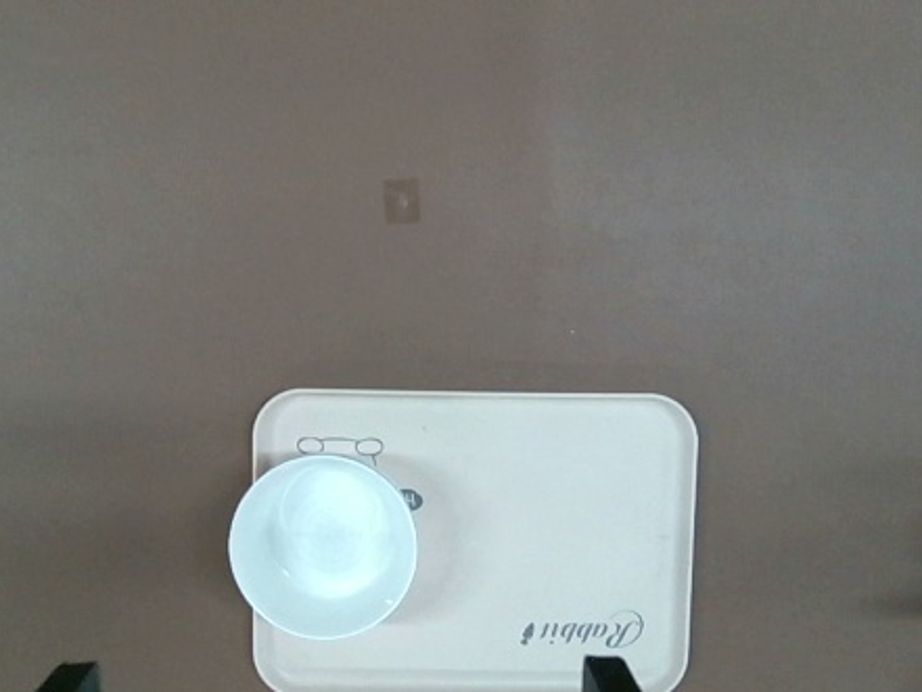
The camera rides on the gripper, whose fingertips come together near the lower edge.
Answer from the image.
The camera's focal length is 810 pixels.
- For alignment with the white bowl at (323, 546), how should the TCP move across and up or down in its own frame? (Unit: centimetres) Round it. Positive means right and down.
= -4, 9
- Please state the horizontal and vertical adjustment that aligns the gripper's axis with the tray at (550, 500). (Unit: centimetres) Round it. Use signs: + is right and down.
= 12, 7
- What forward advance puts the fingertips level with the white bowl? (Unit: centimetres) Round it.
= 38
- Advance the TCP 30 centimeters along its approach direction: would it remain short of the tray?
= yes
